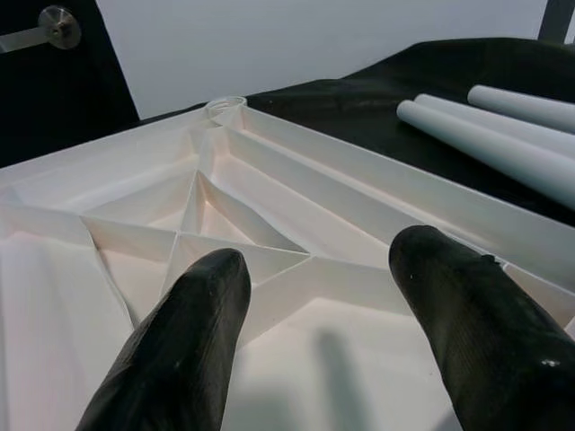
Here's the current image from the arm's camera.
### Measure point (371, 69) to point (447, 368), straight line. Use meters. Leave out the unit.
0.618

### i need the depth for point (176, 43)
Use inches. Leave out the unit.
22.2

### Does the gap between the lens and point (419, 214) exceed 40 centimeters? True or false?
False

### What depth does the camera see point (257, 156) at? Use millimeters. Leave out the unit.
366

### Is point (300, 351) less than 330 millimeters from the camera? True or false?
True

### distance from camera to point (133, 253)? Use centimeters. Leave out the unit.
26.5

